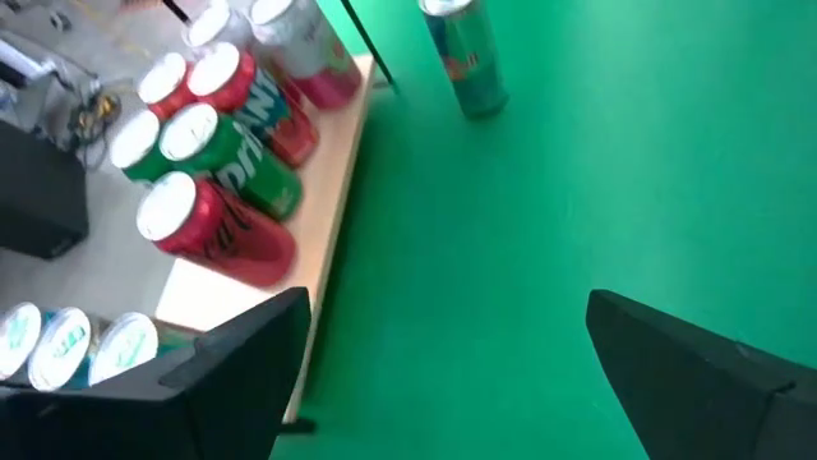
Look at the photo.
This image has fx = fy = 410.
Input: On screen, is the white-red can at column 296, row 36 positioned down or up compared with the red can at column 197, row 221?
Output: up
Input: Would the green can at column 211, row 146 be too far away for the gripper fingertips to reach if they can move at most 600 mm in a straight line?
Output: Nope
Input: Would going 300 mm forward take the gripper's fingertips beyond the red can at column 197, row 221?
Output: Yep
Input: Which side of the white-red can at column 296, row 36 are the jaws on in the picture, left or right?
Output: right
Input: Moving right, would the red can at column 197, row 221 be retreating from the gripper?
Output: Nope
